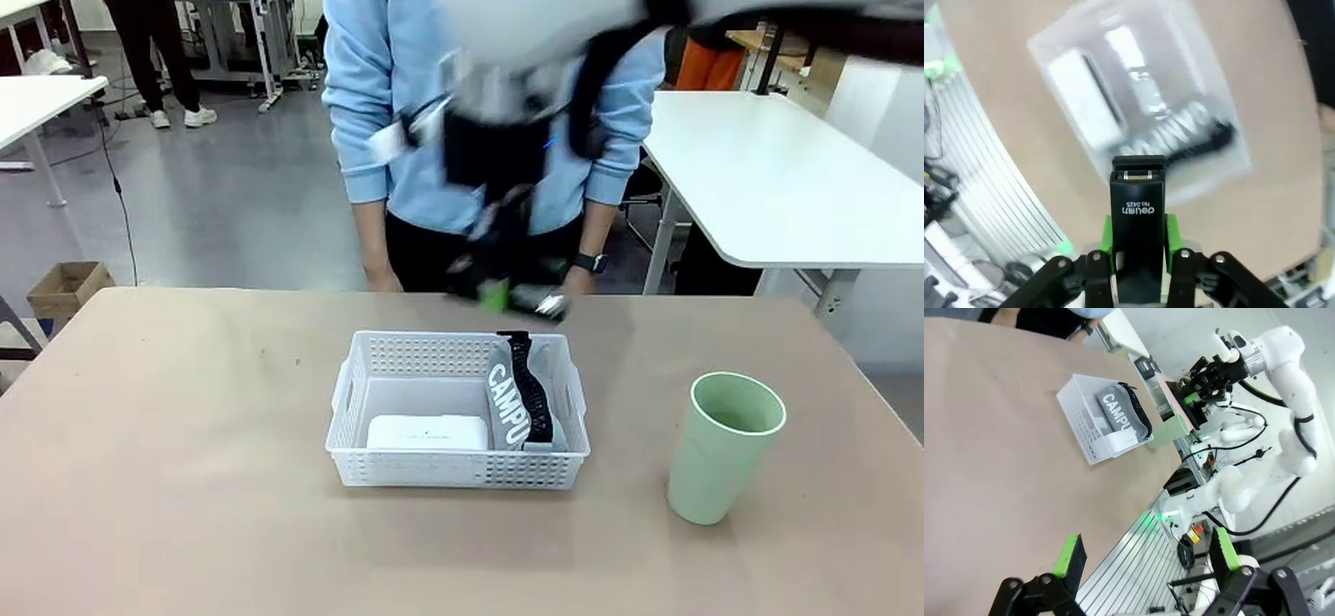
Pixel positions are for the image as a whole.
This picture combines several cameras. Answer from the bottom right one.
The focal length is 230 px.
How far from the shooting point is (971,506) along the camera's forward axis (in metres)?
0.28

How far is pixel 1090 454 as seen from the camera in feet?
1.74

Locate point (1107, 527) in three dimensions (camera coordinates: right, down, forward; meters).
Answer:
(-0.050, 0.140, 0.511)

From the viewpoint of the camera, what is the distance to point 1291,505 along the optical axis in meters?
2.71

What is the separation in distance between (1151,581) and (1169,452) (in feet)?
1.86

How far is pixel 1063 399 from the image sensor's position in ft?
1.71

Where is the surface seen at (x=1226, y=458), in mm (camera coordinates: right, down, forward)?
(1297, -94, 2944)

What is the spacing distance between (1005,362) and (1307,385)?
2.267ft

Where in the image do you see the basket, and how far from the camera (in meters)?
(1081,426), 0.518 meters

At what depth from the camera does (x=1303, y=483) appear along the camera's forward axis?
2.56m

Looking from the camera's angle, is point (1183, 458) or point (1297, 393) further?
point (1183, 458)

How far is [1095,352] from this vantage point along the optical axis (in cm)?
81.8

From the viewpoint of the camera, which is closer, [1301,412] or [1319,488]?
[1301,412]

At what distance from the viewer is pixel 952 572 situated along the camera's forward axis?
21.5 centimetres

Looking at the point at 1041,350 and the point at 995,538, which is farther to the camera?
the point at 1041,350

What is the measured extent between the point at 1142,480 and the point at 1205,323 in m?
2.70

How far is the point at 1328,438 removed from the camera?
2231 millimetres

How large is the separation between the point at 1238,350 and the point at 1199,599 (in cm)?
91.0
